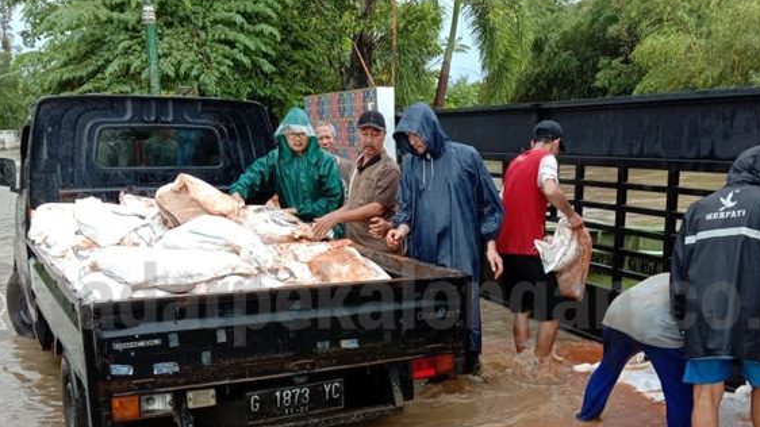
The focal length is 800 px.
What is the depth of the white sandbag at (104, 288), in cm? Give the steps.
Opposite edges: (76, 289), (131, 289)
Real size ≈ 25.6 cm
Apparent size = 131 − 76 = 55 px
Depth = focal length × real size / apparent size = 800 × 25.6 / 55 = 372.4 cm
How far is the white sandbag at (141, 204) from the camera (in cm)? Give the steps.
Opposite edges: (118, 201), (159, 211)
Real size ≈ 27.9 cm
Apparent size = √((159 − 118)² + (211 − 201)²) = 42 px
Depth = focal length × real size / apparent size = 800 × 27.9 / 42 = 531.4 cm
